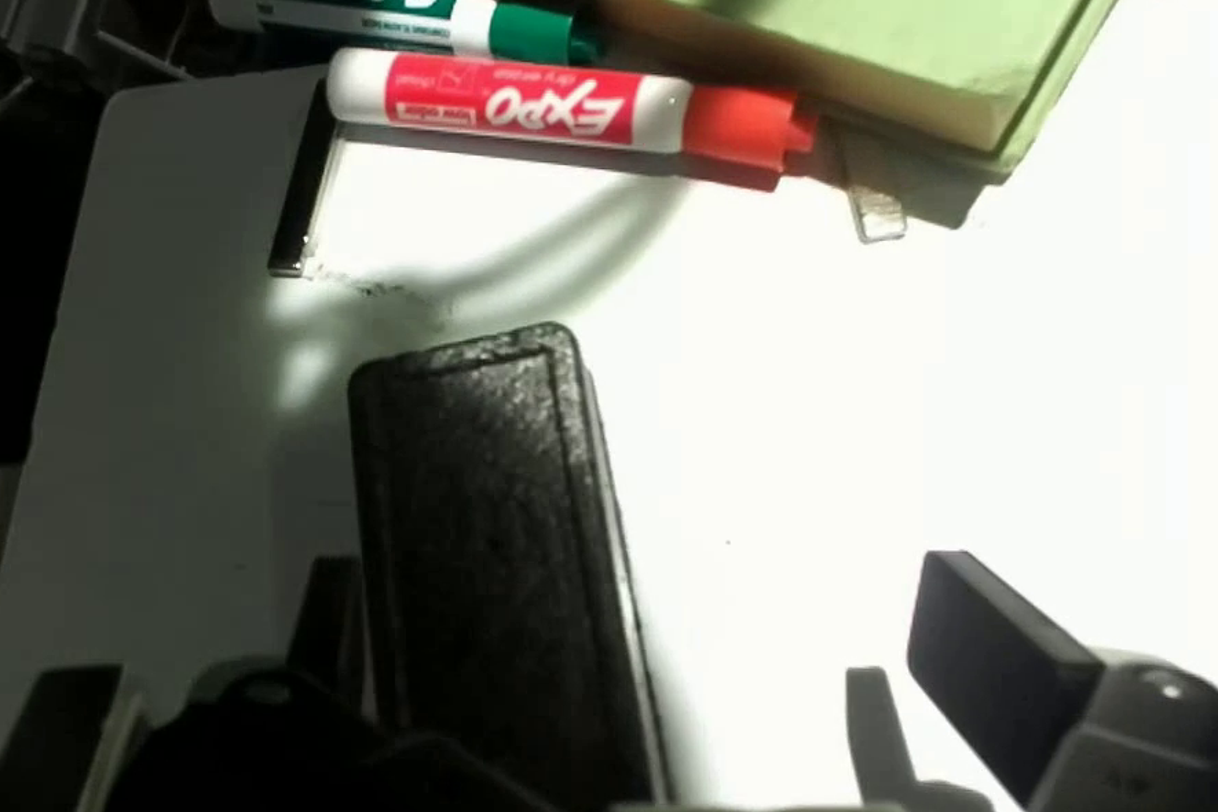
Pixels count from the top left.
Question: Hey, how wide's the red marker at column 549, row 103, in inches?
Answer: 0.6 inches

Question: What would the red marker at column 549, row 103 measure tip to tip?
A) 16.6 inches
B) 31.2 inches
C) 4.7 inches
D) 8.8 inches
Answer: C) 4.7 inches

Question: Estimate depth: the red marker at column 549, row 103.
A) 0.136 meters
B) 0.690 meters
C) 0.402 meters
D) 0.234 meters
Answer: D) 0.234 meters

